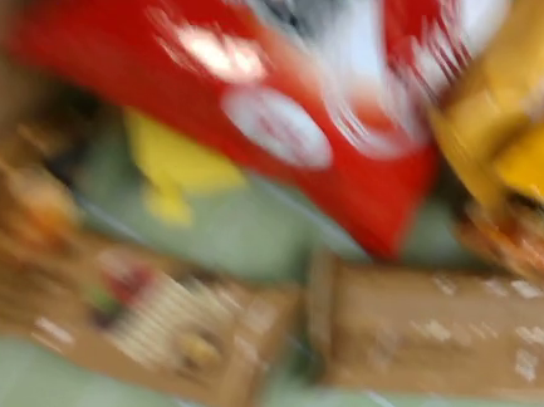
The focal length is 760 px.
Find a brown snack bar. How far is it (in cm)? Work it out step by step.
Pixel: (391, 329)
Opposite edges: (466, 395), (475, 274)
Size in pixels = sqrt((475 - 466)^2 + (395 - 274)^2) = 121 px
Physical size: about 4.6 cm
Depth = focal length * physical size / size in pixels = 760 * 4.6 / 121 = 28.9 cm
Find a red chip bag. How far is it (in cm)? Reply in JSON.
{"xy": [270, 73], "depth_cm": 20.9}
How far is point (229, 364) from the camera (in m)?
0.293
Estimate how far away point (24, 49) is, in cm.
21.0
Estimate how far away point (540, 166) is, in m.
0.234
